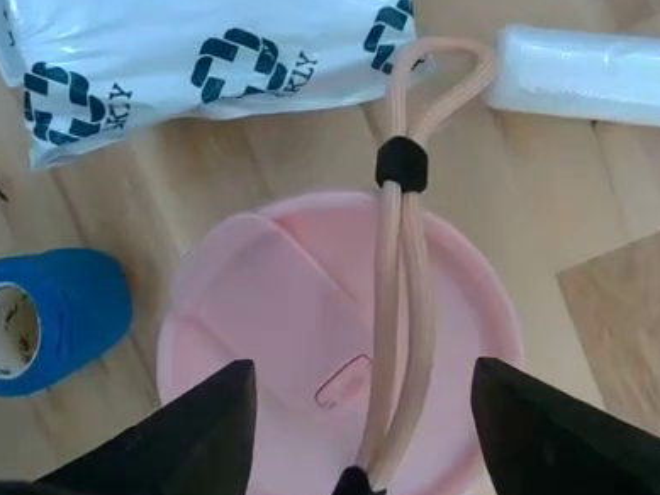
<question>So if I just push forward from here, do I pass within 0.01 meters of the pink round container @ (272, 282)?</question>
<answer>No</answer>
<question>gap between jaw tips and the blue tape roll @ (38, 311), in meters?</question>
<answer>0.115 meters</answer>
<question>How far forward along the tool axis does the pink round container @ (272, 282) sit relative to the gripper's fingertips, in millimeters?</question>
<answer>25 millimeters</answer>
